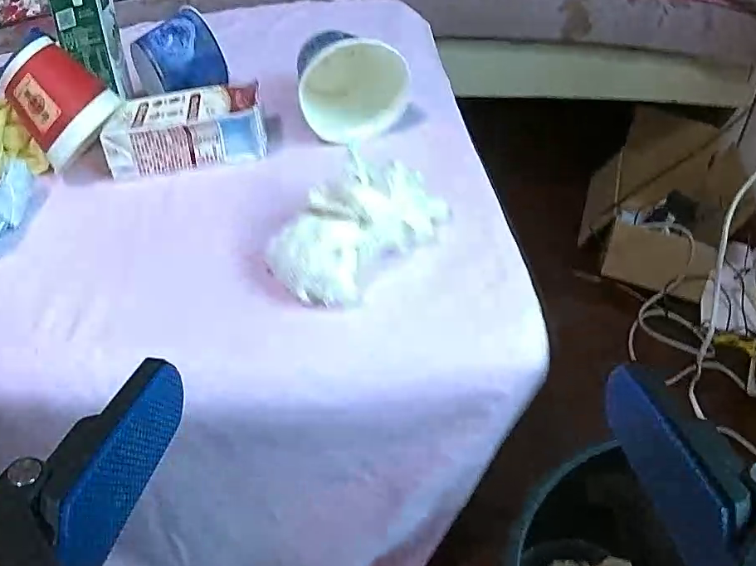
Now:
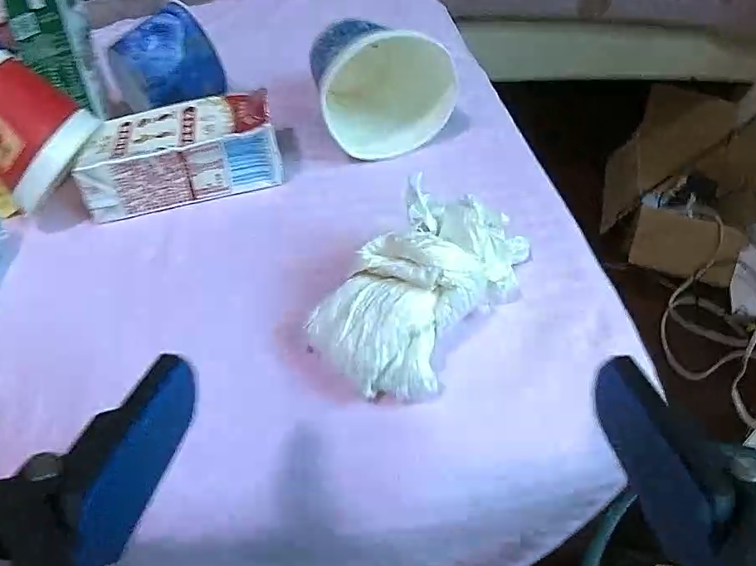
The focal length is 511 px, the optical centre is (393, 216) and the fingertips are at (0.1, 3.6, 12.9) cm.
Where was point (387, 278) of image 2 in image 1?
[323, 214]
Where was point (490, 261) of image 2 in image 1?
[406, 207]
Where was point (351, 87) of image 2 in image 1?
[330, 86]
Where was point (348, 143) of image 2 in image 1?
[319, 128]
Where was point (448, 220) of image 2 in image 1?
[379, 178]
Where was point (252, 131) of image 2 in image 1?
[243, 113]
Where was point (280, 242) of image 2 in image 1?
[257, 198]
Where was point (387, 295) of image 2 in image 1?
[323, 226]
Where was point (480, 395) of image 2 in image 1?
[392, 309]
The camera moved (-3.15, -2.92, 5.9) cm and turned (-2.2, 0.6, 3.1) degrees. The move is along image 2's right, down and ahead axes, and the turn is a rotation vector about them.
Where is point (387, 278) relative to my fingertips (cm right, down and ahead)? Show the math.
Same point in image 1: (323, 214)
Lens distortion: small
With the camera's turn undone = (323, 214) rotated by (2.2, -0.6, -3.1) degrees = (317, 198)
Parallax in y = 198 - 278 = -80 px
Pixels from centre = 198 - 216 = -18 px
Depth = (focal length * move down - pixels from centre * move ahead) / parallax = (511 * (-2.92) - (-18) * 5.9) / (-80) = (-1492.12 - (-106.2)) / (-80) = -1385.92 / (-80) = 17.3 cm
Right of the camera = (x - centre x) * depth / focal length = (387 - 393) * 17.3 / 511 = -0.2 cm
Down from the camera = (y - centre y) * depth / focal length = (278 - 216) * 17.3 / 511 = 2.1 cm
From the fingertips = (right, down, depth) - fingertips = (-0.2, 2.1, 17.3) - (0.1, 3.6, 12.9) = (-0.3, -1.5, 4.4) cm
Between the fingers? no
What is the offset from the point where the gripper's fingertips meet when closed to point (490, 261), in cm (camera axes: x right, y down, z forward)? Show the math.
Same point in image 1: (406, 207)
Lens distortion: small
With the camera's turn undone = (406, 207) rotated by (2.2, -0.6, -3.1) degrees = (400, 187)
Parallax in x = 400 - 490 = -90 px
Pixels from centre = 400 - 393 = 7 px
Depth = (focal length * move right - pixels from centre * move ahead) / parallax = (511 * (-3.15) - 7 * 5.9) / (-90) = (-1609.65 - 41.3) / (-90) = -1650.95 / (-90) = 18.3 cm
Right of the camera = (x - centre x) * depth / focal length = (490 - 393) * 18.3 / 511 = 3.5 cm
Down from the camera = (y - centre y) * depth / focal length = (261 - 216) * 18.3 / 511 = 1.6 cm
From the fingertips = (right, down, depth) - fingertips = (3.5, 1.6, 18.3) - (0.1, 3.6, 12.9) = (3.4, -2.0, 5.4) cm
Between the fingers? no
